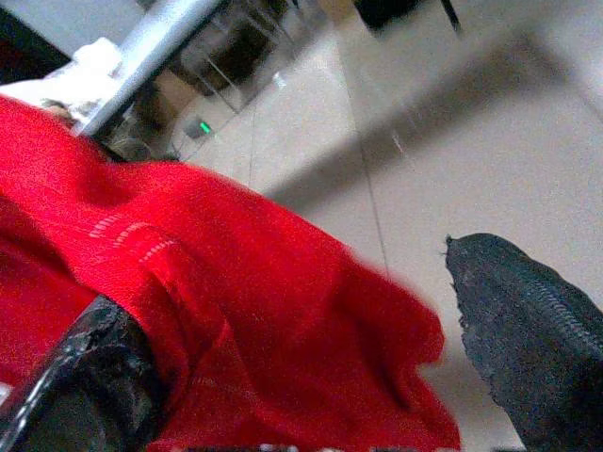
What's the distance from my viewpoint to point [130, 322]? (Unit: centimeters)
6.5 centimeters

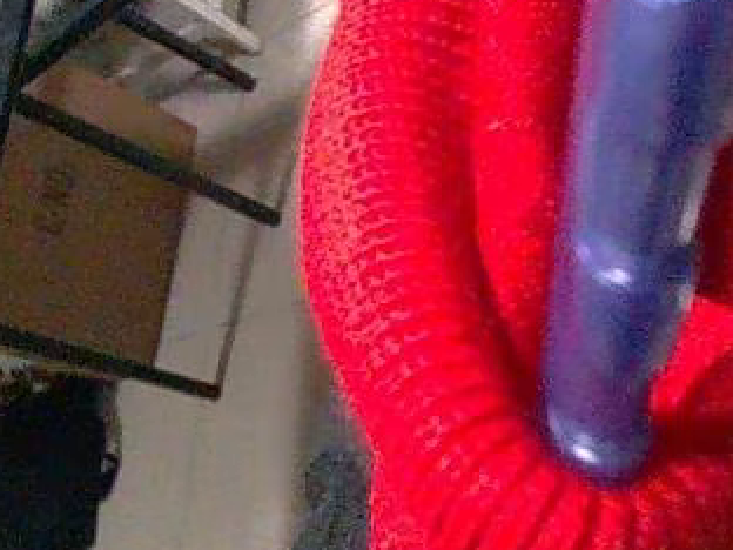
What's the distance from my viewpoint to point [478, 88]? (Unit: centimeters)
6.2 centimeters

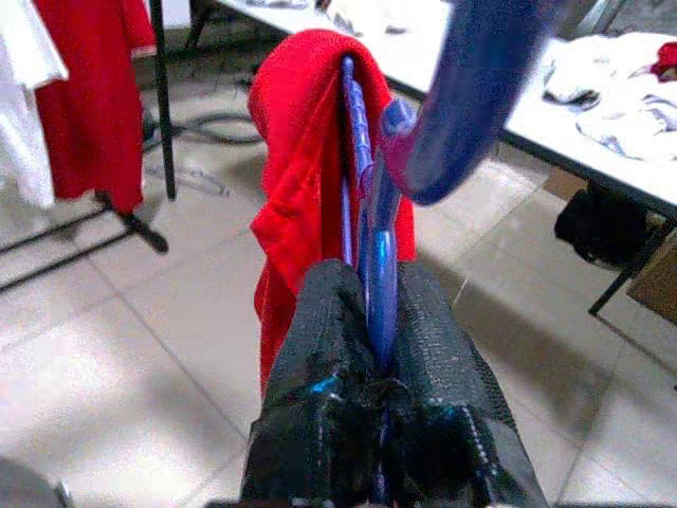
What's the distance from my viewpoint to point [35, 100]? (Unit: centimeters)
92.2 centimeters

